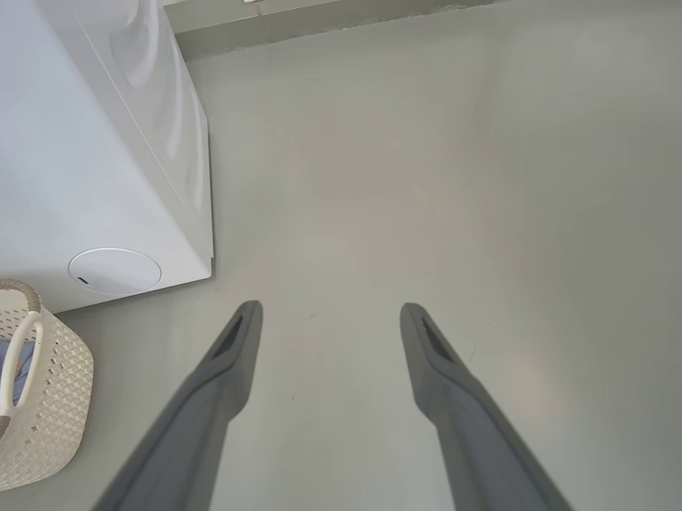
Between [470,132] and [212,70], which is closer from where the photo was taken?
[470,132]

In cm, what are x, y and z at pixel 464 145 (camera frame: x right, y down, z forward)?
(22.2, -19.9, 64.1)

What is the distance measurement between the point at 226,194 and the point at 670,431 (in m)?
0.675

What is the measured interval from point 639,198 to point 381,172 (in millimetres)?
403

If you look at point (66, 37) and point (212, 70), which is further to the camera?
point (212, 70)

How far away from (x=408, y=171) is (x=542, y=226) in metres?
0.223

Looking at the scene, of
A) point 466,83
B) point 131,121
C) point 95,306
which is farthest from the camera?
point 466,83

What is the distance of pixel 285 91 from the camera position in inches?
29.89

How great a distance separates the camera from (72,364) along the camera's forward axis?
1.273ft

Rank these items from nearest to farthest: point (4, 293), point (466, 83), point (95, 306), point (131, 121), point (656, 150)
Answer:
point (131, 121) → point (4, 293) → point (95, 306) → point (656, 150) → point (466, 83)

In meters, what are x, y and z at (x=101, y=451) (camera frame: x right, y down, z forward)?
(-0.289, 0.238, 0.396)

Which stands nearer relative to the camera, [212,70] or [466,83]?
[466,83]

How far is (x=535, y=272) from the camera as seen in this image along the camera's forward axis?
0.496 metres

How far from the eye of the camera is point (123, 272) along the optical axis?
17.42 inches

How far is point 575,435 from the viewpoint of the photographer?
1.265ft

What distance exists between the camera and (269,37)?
2.845 feet

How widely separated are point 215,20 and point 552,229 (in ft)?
2.866

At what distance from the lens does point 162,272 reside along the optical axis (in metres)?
0.464

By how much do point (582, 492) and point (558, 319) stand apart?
0.625ft

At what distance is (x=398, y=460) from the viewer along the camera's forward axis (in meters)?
0.382

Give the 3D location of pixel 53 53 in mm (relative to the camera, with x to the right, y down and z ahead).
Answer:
(-206, -146, 229)

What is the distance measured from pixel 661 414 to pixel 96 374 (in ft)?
2.254

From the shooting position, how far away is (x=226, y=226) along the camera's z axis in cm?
56.7
